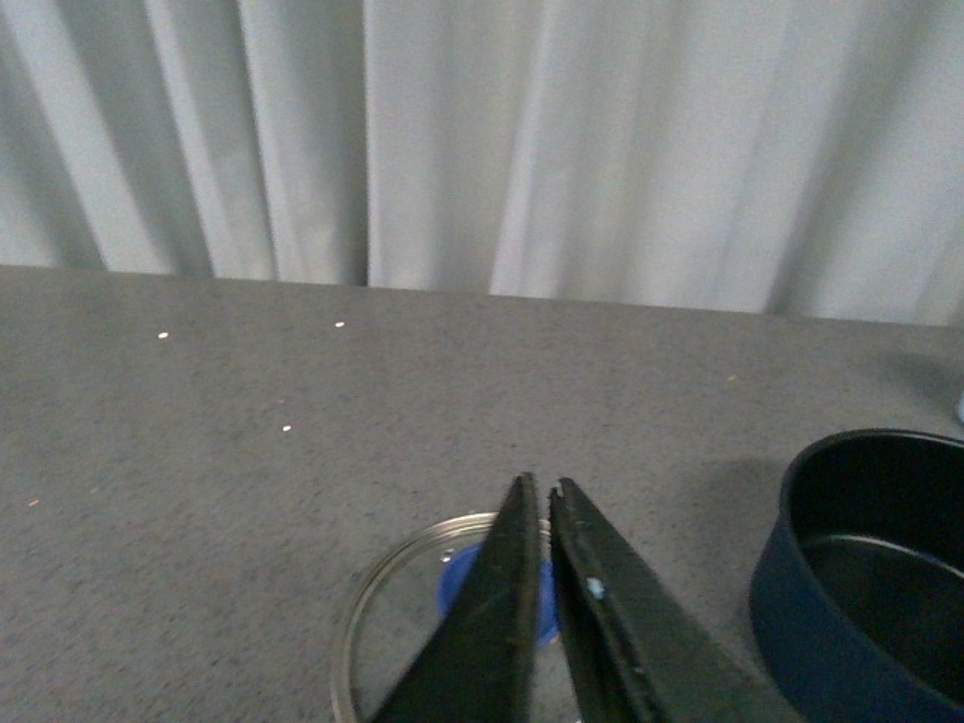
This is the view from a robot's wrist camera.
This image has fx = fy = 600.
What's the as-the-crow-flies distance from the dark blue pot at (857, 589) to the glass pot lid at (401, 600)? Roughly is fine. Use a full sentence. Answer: The distance of the dark blue pot at (857, 589) from the glass pot lid at (401, 600) is about 258 millimetres.
